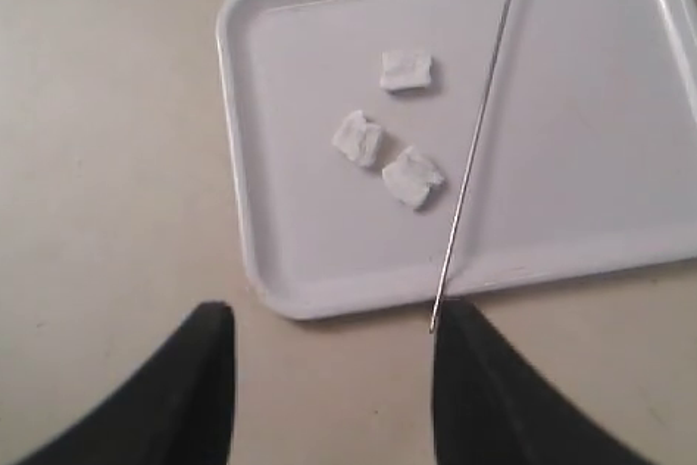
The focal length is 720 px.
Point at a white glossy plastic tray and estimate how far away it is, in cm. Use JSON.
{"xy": [612, 162], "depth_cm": 38.4}
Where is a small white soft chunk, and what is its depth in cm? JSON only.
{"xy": [409, 177], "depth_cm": 38.2}
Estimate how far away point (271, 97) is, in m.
0.41
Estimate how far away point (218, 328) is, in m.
0.10
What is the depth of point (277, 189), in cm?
39.3
